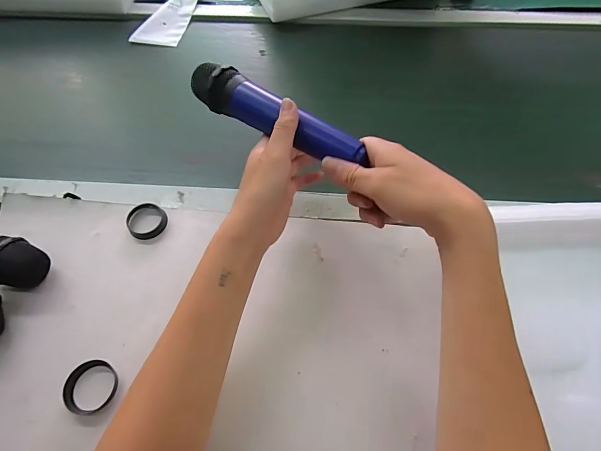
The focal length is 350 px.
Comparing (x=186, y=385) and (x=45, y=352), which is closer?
(x=186, y=385)

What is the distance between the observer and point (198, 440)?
26.0 cm

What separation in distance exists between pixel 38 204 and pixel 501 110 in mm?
679

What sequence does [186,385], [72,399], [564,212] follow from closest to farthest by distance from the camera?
[186,385], [72,399], [564,212]

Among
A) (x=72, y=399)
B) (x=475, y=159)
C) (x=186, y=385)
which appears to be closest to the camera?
(x=186, y=385)

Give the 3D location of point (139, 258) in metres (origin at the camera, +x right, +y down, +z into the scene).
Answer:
(-0.177, 0.036, 0.388)

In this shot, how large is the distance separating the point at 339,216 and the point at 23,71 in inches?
31.91

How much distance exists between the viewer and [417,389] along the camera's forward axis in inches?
12.29

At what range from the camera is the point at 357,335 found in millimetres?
345

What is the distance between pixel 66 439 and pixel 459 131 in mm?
648

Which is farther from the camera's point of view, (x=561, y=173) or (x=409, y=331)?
(x=561, y=173)

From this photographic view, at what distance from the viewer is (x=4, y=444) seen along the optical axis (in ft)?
0.982

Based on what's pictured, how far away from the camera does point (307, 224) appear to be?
409 mm

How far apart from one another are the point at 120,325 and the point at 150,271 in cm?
6.0

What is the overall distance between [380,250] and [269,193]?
0.159 meters

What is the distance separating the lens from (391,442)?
0.296 meters

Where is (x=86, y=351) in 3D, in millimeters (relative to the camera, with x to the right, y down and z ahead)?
(-201, 119, 332)

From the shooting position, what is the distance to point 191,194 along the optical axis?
0.435m

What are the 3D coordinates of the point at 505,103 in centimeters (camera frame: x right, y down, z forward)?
(33.4, -20.0, 57.4)

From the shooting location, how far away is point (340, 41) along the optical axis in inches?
25.37

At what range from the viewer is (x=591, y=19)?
2.170ft

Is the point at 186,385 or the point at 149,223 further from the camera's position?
the point at 149,223

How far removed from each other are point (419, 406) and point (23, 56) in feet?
3.218
